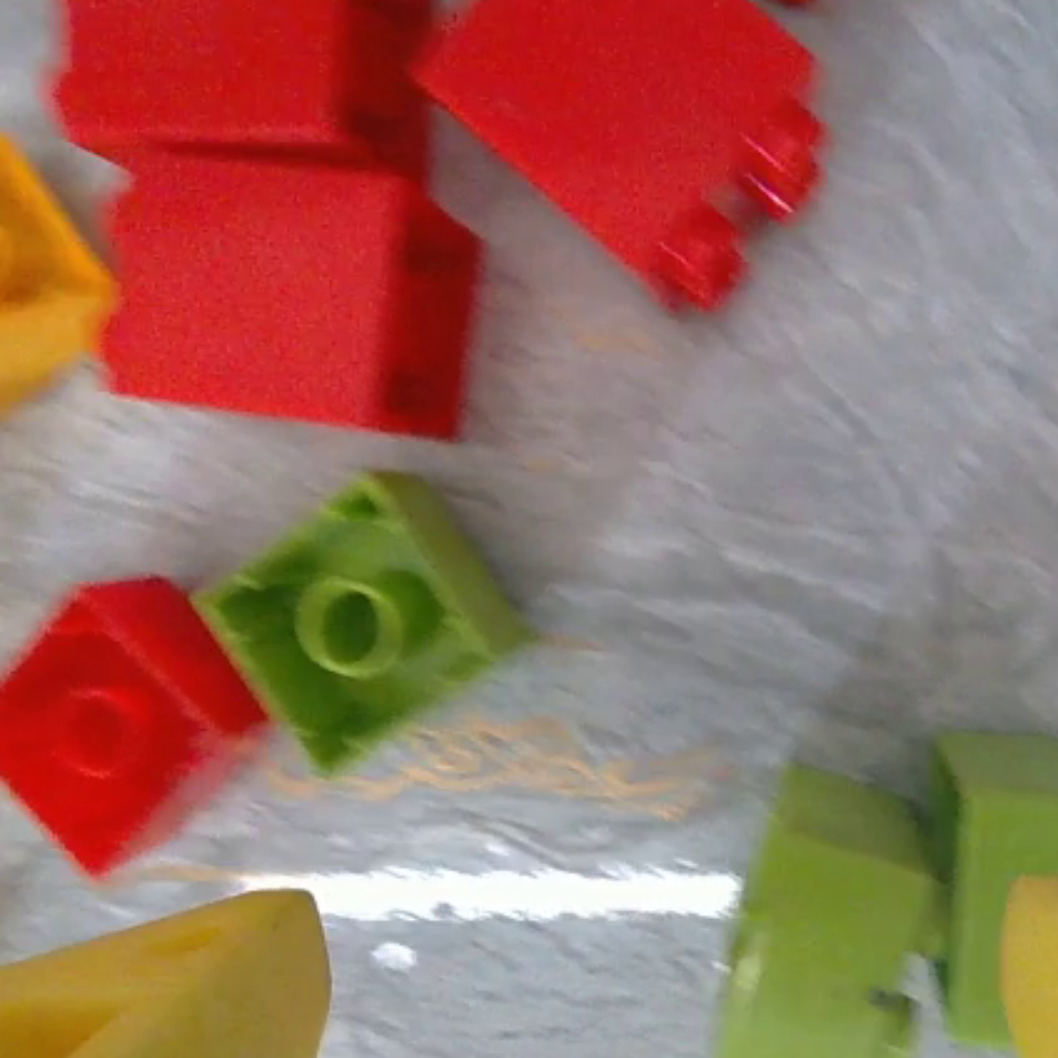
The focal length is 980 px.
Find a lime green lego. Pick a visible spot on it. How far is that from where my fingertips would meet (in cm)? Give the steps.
Where the fingertips would meet: pixel (663, 931), depth ~ 9.3 cm
Lime green lego: pixel (375, 610), depth ~ 14.6 cm
Forward = object depth - fingertip depth = 14.6 - 9.3 = 5.3 cm
Right of the fingertips ~ -4.2 cm
Down from the fingertips ~ -2.8 cm
Distance = sqrt(forward**2 + right**2 + down**2) = sqrt(5.3**2 + (-4.2)**2 + (-2.8)**2) = 7.3 cm
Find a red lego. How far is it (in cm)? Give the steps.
Pixel: (290, 288)
Opposite edges: (118, 268), (469, 312)
Apparent size = sqrt((469 - 118)**2 + (312 - 268)**2) = 354 px
True size ~ 4.6 cm
Depth = focal length * true size / apparent size = 980 * 4.6 / 354 = 12.7 cm
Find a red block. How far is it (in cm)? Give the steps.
Pixel: (126, 717)
Opposite edges: (41, 637), (203, 800)
Apparent size = sqrt((203 - 41)**2 + (800 - 637)**2) = 230 px
True size ~ 3.4 cm
Depth = focal length * true size / apparent size = 980 * 3.4 / 230 = 14.5 cm
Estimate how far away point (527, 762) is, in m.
0.154
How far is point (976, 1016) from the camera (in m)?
0.116
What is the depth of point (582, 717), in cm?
15.2
